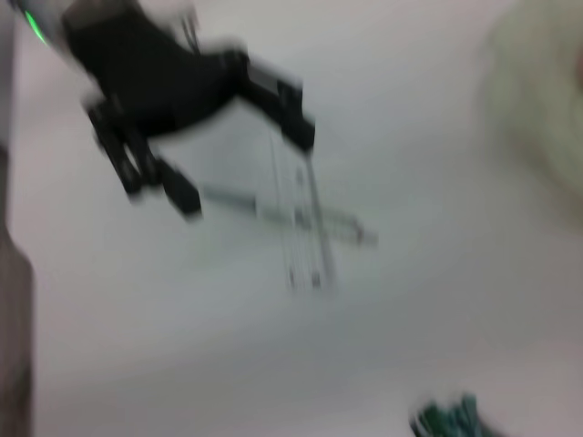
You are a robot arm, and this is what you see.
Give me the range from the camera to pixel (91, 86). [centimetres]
about 56.0 centimetres
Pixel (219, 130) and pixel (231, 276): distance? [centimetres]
about 14.9 centimetres
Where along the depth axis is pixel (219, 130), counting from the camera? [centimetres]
about 48.3 centimetres
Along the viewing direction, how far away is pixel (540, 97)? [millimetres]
about 396 millimetres
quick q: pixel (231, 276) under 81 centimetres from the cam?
yes
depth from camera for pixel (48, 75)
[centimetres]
about 59.1 centimetres
